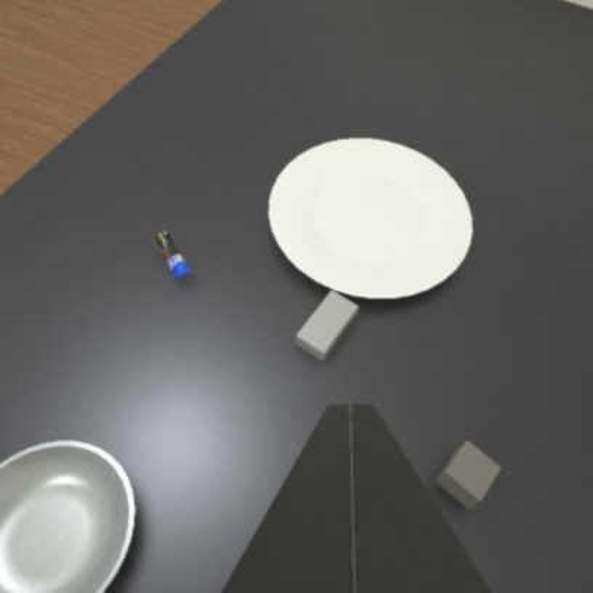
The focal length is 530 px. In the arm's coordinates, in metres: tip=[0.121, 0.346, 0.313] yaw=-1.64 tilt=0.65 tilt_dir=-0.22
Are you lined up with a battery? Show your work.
Battery: pixel (173, 256)
Where the gripper would land if lowered straight down: (311, 537)
Error right in the image ~ -0.124 m
Error up in the image ~ 0.214 m
Image right, in the arm's axes = (cos(yaw), sin(yaw)) = (cos(-1.64), sin(-1.64)) = (-0.069, -0.998)
Image up, in the arm's axes = (-sin(yaw), cos(yaw)) = (0.998, -0.069)
Move = error right * image right + error up * image up = -0.124 * (-0.069, -0.998) + 0.214 * (0.998, -0.069) = (0.222, 0.109) m
Goal = tip + move = (0.121, 0.346) + (0.222, 0.109) = (0.343, 0.455) m
Distance to move = sqrt(0.222**2 + 0.109**2) = 0.247 m
Lined up (within 0.02 m)? 0.247 >= 0.02, so no
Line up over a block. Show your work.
Block: pixel (468, 474)
Where the gripper would land if lowered straight down: (311, 537)
Error right in the image ~ 0.107 m
Error up in the image ~ 0.033 m
Image right, in the arm's axes = (cos(yaw), sin(yaw)) = (cos(-1.64), sin(-1.64)) = (-0.069, -0.998)
Image up, in the arm's axes = (-sin(yaw), cos(yaw)) = (0.998, -0.069)
Move = error right * image right + error up * image up = 0.107 * (-0.069, -0.998) + 0.033 * (0.998, -0.069) = (0.026, -0.109) m
Goal = tip + move = (0.121, 0.346) + (0.026, -0.109) = (0.147, 0.237) m
Distance to move = sqrt(0.026**2 + (-0.109)**2) = 0.112 m
Lined up before moving (within 0.02 m)? 0.112 >= 0.02, so no
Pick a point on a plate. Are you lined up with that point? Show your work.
Plate: pixel (369, 218)
Where the gripper would land if lowered straight down: (311, 537)
Error right in the image ~ 0.052 m
Error up in the image ~ 0.275 m
Image right, in the arm's axes = (cos(yaw), sin(yaw)) = (cos(-1.64), sin(-1.64)) = (-0.069, -0.998)
Image up, in the arm's axes = (-sin(yaw), cos(yaw)) = (0.998, -0.069)
Move = error right * image right + error up * image up = 0.052 * (-0.069, -0.998) + 0.275 * (0.998, -0.069) = (0.271, -0.071) m
Goal = tip + move = (0.121, 0.346) + (0.271, -0.071) = (0.392, 0.275) m
Distance to move = sqrt(0.271**2 + (-0.071)**2) = 0.280 m
Lined up (within 0.02 m)? 0.280 >= 0.02, so no
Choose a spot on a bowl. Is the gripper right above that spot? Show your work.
Bowl: pixel (41, 525)
Where the gripper would land if lowered straight down: (311, 537)
Error right in the image ~ -0.175 m
Error up in the image ~ 0.008 m
Image right, in the arm's axes = (cos(yaw), sin(yaw)) = (cos(-1.64), sin(-1.64)) = (-0.069, -0.998)
Image up, in the arm's axes = (-sin(yaw), cos(yaw)) = (0.998, -0.069)
Move = error right * image right + error up * image up = -0.175 * (-0.069, -0.998) + 0.008 * (0.998, -0.069) = (0.020, 0.174) m
Goal = tip + move = (0.121, 0.346) + (0.020, 0.174) = (0.141, 0.520) m
Distance to move = sqrt(0.020**2 + 0.174**2) = 0.175 m
Lined up (within 0.02 m)? 0.175 >= 0.02, so no
